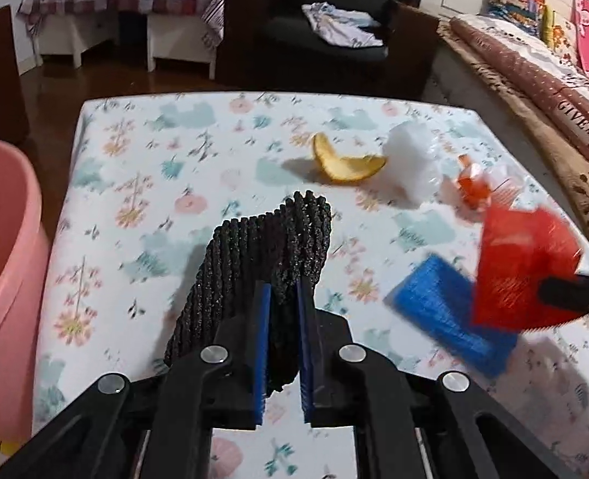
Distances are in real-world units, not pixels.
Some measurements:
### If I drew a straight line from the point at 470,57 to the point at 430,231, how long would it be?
97.5 cm

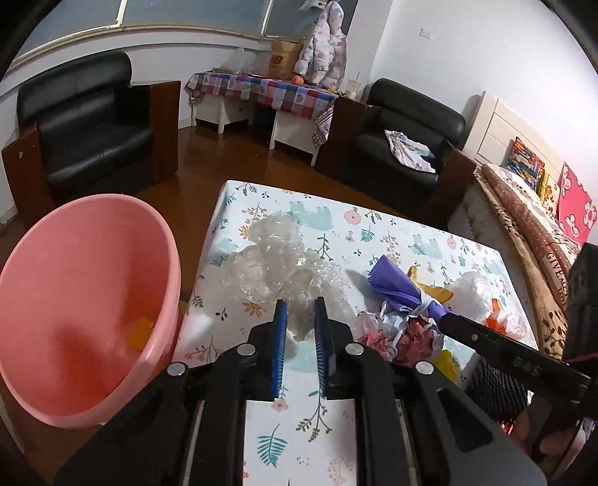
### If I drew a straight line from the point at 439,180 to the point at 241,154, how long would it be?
128.8 cm

